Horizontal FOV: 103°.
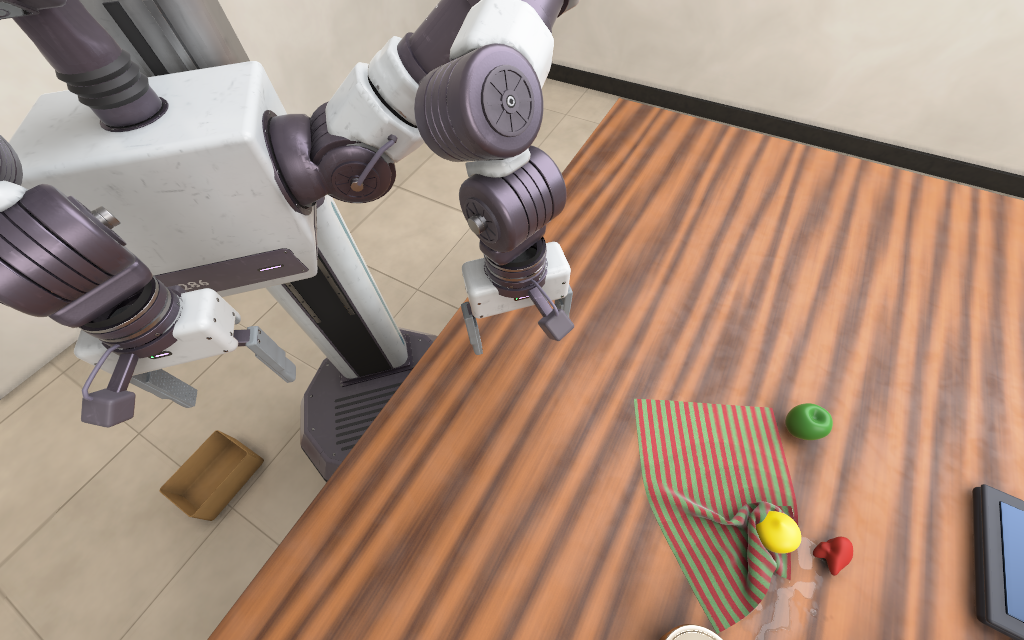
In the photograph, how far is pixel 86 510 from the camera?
132.5cm

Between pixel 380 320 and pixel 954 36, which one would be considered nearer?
pixel 380 320

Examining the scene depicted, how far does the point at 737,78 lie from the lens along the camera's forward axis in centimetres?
218.3

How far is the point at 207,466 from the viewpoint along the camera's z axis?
1.382 m

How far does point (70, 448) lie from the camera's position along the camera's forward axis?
4.721ft

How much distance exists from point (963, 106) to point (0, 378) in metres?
4.142

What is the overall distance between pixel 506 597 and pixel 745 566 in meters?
0.320

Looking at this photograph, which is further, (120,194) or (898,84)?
(898,84)

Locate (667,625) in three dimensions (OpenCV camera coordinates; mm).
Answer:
(195, 384, 511)

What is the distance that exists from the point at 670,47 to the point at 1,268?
8.960ft

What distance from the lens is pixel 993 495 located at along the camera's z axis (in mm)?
558

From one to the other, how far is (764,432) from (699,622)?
0.944ft

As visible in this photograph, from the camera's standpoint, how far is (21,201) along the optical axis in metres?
0.266

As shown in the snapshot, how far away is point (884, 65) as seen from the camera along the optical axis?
1.862 m

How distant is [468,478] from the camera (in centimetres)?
61.4

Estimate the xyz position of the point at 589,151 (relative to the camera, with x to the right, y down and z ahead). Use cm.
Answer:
(19.7, -42.9, 103.6)

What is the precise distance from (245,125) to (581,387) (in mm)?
575

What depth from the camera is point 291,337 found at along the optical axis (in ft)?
5.448

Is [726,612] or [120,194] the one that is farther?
[726,612]

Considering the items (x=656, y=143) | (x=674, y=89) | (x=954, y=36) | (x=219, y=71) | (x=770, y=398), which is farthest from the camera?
(x=674, y=89)

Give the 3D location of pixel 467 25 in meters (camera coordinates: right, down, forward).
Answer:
(-0.033, -0.216, 0.298)

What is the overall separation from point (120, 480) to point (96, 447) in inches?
7.28

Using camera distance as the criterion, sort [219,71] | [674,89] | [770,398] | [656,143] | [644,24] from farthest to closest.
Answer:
[674,89], [644,24], [656,143], [770,398], [219,71]
